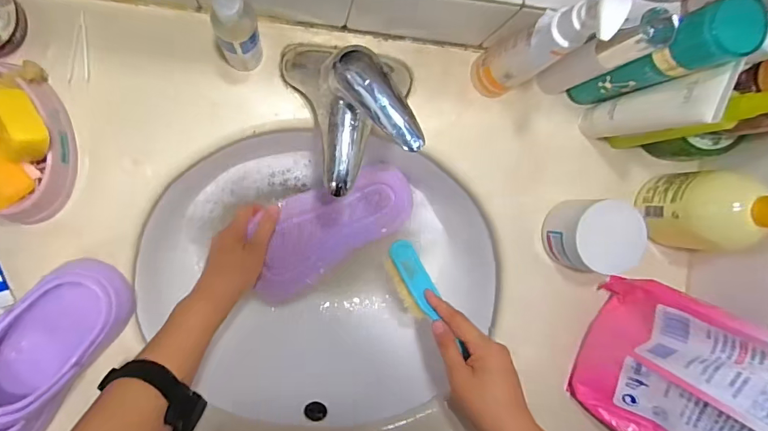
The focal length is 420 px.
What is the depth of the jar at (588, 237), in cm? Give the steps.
Endpoints: (540, 237), (647, 237)
Actual size: about 11.7 cm
Size in the image = 647 - 540 = 107 px
Depth = focal length * actual size / size in the image = 420 * 11.7 / 107 = 45.9 cm
